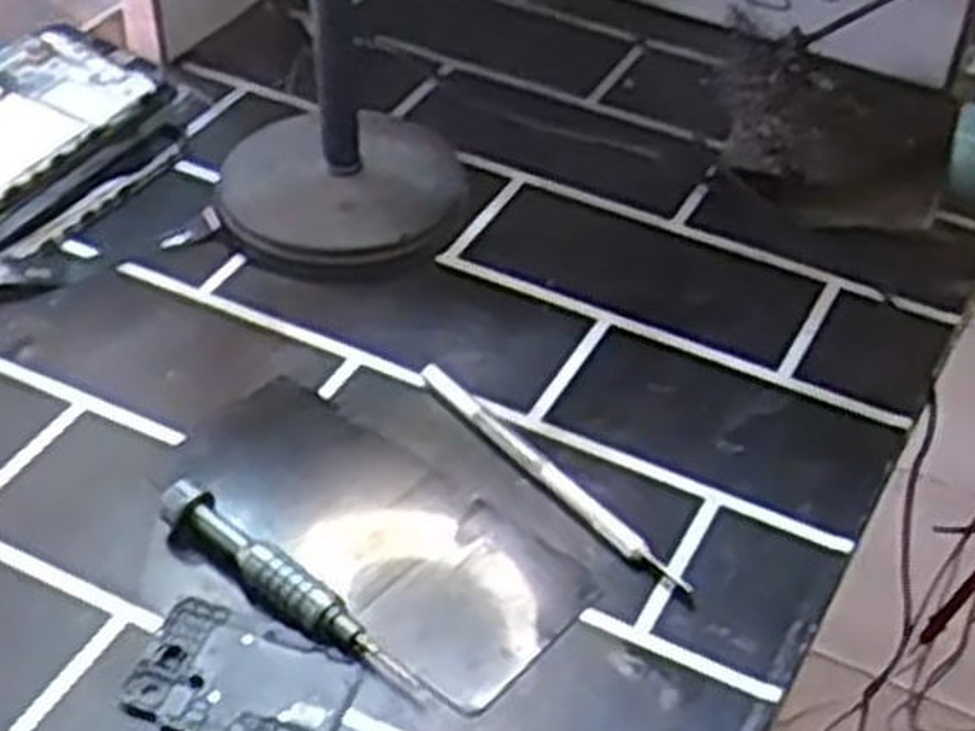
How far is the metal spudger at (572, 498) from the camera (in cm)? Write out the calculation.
Opposite edges: (422, 371), (692, 600)
Physical span across the view: about 12.7 cm
Span in the image = sqrt((692 - 422)^2 + (600 - 371)^2) = 354 px
Focal length: about 1390 px
Distance from the camera = focal length * physical span / span in the image = 1390 * 12.7 / 354 = 49.9 cm
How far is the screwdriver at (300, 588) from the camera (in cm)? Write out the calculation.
Opposite edges: (163, 494), (425, 698)
Physical span across the view: about 10.8 cm
Span in the image = sqrt((425 - 163)^2 + (698 - 494)^2) = 332 px
Distance from the camera = focal length * physical span / span in the image = 1390 * 10.8 / 332 = 45.2 cm
